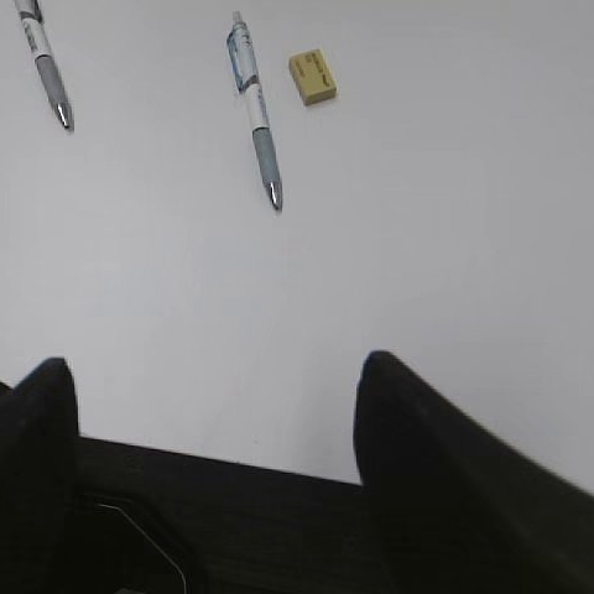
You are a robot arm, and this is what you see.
To touch the yellow eraser near (312, 77), the robot must shift its gripper 0.066 metres to the right, 0.026 metres up and 0.308 metres forward.
The hand-frame displacement from the fingertips to the pen near (240, 46) is 0.021 metres to the right, 0.044 metres up and 0.329 metres forward.
